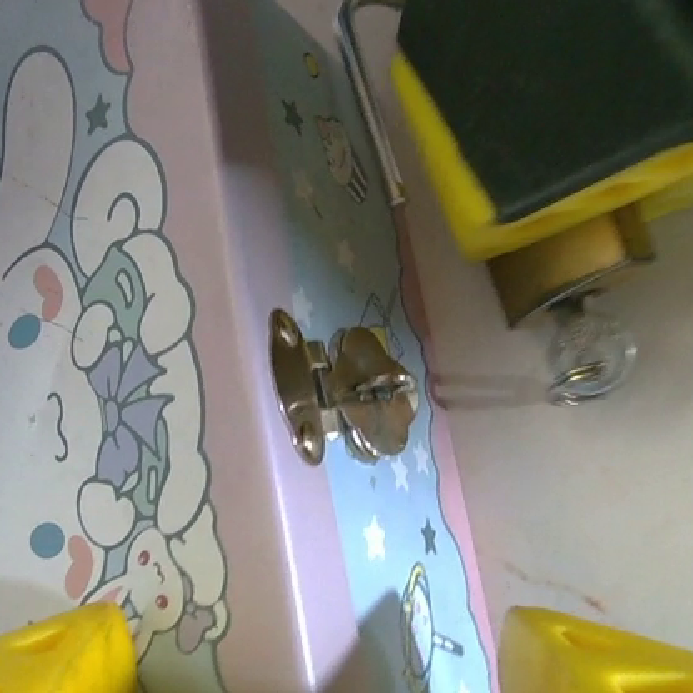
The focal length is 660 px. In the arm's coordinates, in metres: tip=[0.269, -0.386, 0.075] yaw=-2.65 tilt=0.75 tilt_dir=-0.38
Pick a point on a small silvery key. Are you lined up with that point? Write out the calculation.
Small silvery key: at (585, 350)
Going straight down, the gripper lands at: (316, 642)
Error right in the image ≈ 0.030 m
Error up in the image ≈ 0.046 m
Image right, in the arm's axes = (cos(yaw), sin(yaw)) = (cos(-2.65), sin(-2.65)) = (-0.882, -0.472)
Image up, in the arm's axes = (-sin(yaw), cos(yaw)) = (0.472, -0.882)
Move = error right × image right + error up × image up = 0.030 × (-0.882, -0.472) + 0.046 × (0.472, -0.882) = (-0.005, -0.055) m
Target = tip + move = (0.269, -0.386) + (-0.005, -0.055) = (0.264, -0.441) m
Length of the move = √((-0.005)² + (-0.055)²) = 0.055 m
Lined up (within 0.02 m)? 0.055 ≥ 0.02, so no
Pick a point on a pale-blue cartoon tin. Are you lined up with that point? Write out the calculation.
Pale-blue cartoon tin: at (39, 367)
Going straight down, the gripper lands at: (316, 642)
Error right in the image ≈ -0.038 m
Error up in the image ≈ 0.041 m
Image right, in the arm's axes = (cos(yaw), sin(yaw)) = (cos(-2.65), sin(-2.65)) = (-0.882, -0.472)
Image up, in the arm's axes = (-sin(yaw), cos(yaw)) = (0.472, -0.882)
Move = error right × image right + error up × image up = -0.038 × (-0.882, -0.472) + 0.041 × (0.472, -0.882) = (0.053, -0.018) m
Target = tip + move = (0.269, -0.386) + (0.053, -0.018) = (0.322, -0.404) m
Length of the move = √(0.053² + (-0.018)²) = 0.056 m
Lined up (within 0.02 m)? 0.056 ≥ 0.02, so no
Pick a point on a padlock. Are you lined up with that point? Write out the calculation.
Padlock: at (568, 267)
Going straight down, the gripper lands at: (316, 642)
Error right in the image ≈ 0.033 m
Error up in the image ≈ 0.055 m
Image right, in the arm's axes = (cos(yaw), sin(yaw)) = (cos(-2.65), sin(-2.65)) = (-0.882, -0.472)
Image up, in the arm's axes = (-sin(yaw), cos(yaw)) = (0.472, -0.882)
Move = error right × image right + error up × image up = 0.033 × (-0.882, -0.472) + 0.055 × (0.472, -0.882) = (-0.003, -0.064) m
Target = tip + move = (0.269, -0.386) + (-0.003, -0.064) = (0.266, -0.450) m
Length of the move = √((-0.003)² + (-0.064)²) = 0.064 m
Lined up (within 0.02 m)? 0.064 ≥ 0.02, so no
